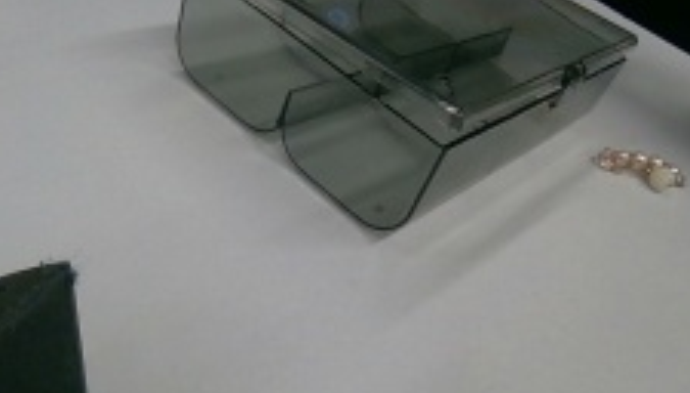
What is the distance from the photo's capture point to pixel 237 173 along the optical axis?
23.2cm

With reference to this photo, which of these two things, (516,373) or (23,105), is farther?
(23,105)

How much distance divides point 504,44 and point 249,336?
0.607ft

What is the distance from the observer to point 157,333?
17.1 centimetres

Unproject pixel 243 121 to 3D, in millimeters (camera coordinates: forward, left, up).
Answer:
(257, 39, 28)

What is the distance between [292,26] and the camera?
22.8 cm

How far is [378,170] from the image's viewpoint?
0.740ft

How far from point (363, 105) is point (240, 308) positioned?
7.9 centimetres

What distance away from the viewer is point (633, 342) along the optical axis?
23.3 centimetres

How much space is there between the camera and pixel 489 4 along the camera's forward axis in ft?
1.090

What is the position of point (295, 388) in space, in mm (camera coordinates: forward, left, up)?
(172, 13, -51)

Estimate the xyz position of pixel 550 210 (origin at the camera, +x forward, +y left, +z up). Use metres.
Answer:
(0.285, -0.088, -0.006)

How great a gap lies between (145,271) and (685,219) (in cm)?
25.9

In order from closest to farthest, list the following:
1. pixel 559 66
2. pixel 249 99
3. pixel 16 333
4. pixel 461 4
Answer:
pixel 16 333 → pixel 249 99 → pixel 559 66 → pixel 461 4

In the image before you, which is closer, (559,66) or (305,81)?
(305,81)

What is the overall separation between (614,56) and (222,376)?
23.7 cm

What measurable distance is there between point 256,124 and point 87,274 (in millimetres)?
97

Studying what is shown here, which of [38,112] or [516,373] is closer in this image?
[516,373]

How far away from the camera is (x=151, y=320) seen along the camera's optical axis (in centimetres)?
17.3

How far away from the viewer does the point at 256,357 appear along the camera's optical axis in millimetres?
175

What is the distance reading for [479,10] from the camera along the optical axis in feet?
1.068

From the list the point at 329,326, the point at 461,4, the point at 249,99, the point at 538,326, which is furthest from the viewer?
the point at 461,4

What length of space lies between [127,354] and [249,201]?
7.5 centimetres
